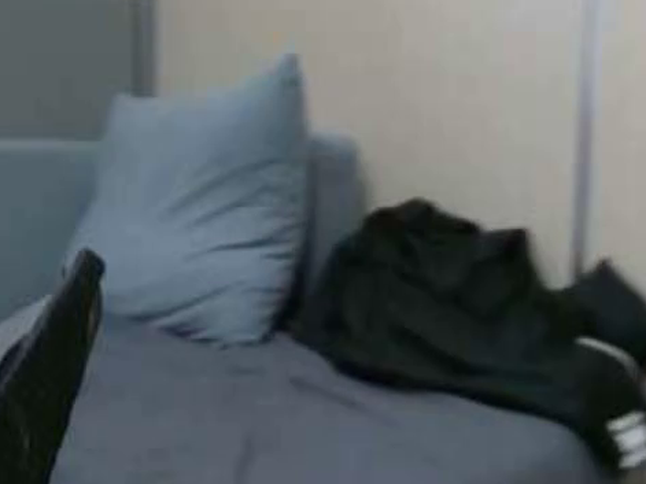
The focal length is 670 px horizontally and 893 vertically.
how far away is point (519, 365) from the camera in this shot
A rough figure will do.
85 cm
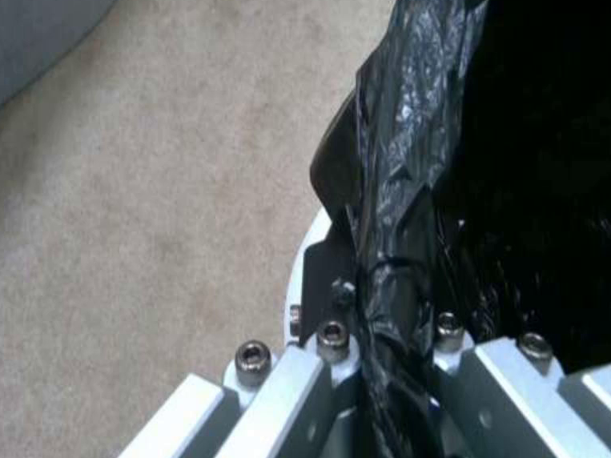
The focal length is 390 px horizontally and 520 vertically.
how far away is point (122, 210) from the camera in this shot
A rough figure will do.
54 cm
